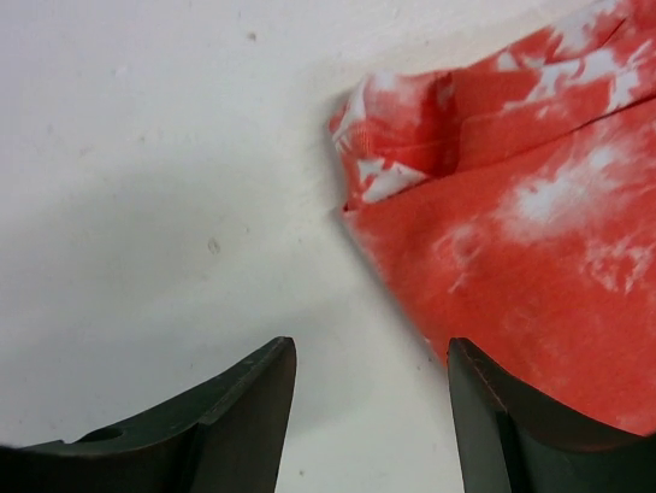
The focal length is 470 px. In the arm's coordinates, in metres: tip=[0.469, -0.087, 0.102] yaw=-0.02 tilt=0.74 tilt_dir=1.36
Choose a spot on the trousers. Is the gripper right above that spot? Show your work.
Trousers: at (578, 229)
Going straight down, the gripper lands at: (346, 300)
Gap right in the picture ≈ 0.102 m
Gap up in the picture ≈ 0.035 m
Picture right, in the arm's axes = (cos(yaw), sin(yaw)) = (cos(-0.02), sin(-0.02)) = (1.000, -0.020)
Picture up, in the arm's axes = (-sin(yaw), cos(yaw)) = (0.020, 1.000)
Move = gap right · picture right + gap up · picture up = 0.102 · (1.000, -0.020) + 0.035 · (0.020, 1.000) = (0.103, 0.033) m
New position = tip + move = (0.469, -0.087) + (0.103, 0.033) = (0.572, -0.054) m
Distance to move = √(0.103² + 0.033²) = 0.108 m
Lined up (within 0.02 m)? 0.108 ≥ 0.02, so no
